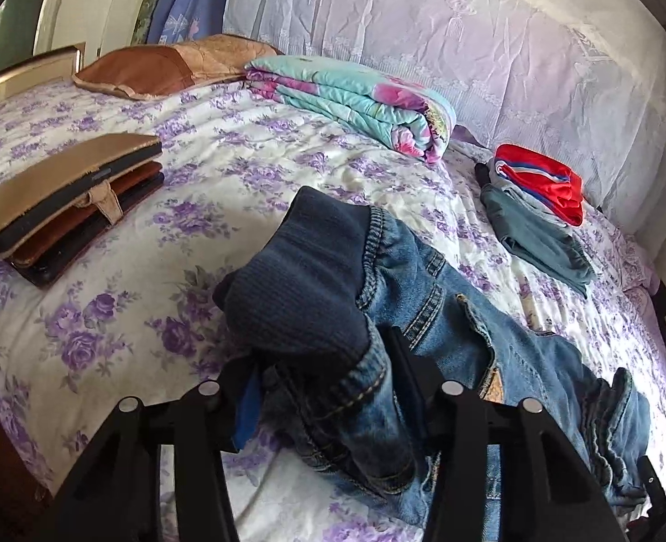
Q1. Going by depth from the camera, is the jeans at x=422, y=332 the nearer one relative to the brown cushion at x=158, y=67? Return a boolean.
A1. True

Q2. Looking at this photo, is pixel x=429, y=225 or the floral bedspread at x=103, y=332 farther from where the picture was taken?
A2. Pixel x=429, y=225 is further away.

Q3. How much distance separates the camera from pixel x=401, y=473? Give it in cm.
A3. 7.3 centimeters, roughly.

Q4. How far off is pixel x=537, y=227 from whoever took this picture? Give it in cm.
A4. About 39.9 centimeters from the camera.

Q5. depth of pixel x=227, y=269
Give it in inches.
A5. Its depth is about 5.9 inches.

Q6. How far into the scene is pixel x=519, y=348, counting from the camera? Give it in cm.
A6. About 15.3 centimeters from the camera.

